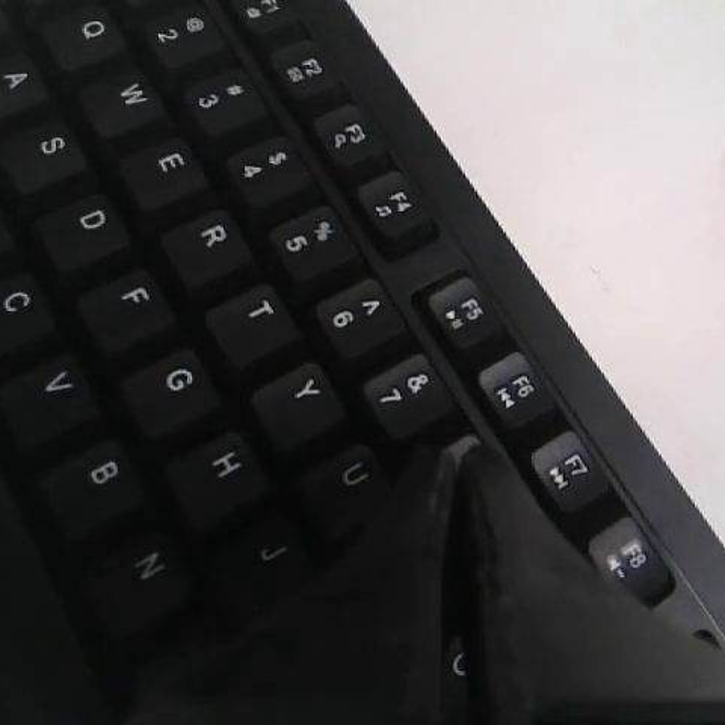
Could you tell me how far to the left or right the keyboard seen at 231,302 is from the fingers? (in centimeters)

4.3 cm left

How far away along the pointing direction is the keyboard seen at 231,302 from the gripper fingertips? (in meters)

about 0.040 m

